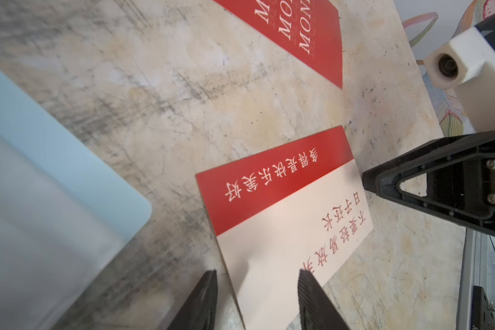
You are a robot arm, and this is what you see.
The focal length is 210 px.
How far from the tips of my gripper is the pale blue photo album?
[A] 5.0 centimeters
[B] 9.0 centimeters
[B] 9.0 centimeters
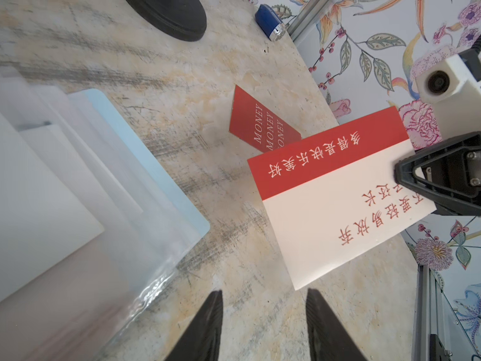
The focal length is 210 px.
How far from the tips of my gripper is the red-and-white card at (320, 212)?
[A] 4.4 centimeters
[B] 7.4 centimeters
[B] 7.4 centimeters
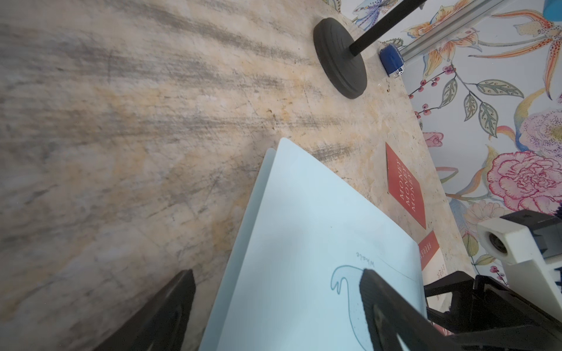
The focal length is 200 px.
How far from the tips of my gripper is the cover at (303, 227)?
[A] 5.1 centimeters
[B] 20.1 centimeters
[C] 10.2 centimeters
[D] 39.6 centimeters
[A] 5.1 centimeters
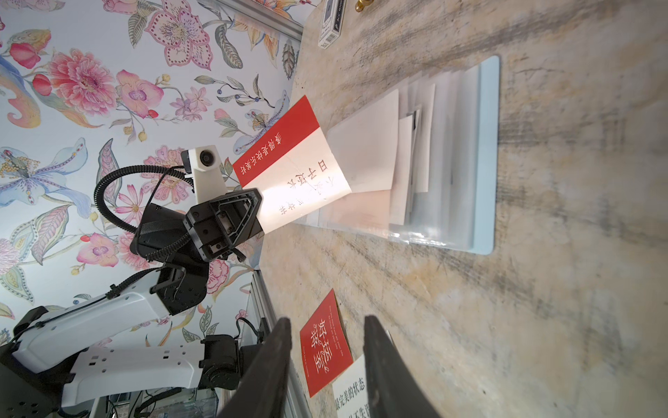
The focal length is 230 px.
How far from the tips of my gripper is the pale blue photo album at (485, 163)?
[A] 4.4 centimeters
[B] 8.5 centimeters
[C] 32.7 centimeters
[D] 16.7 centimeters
[D] 16.7 centimeters
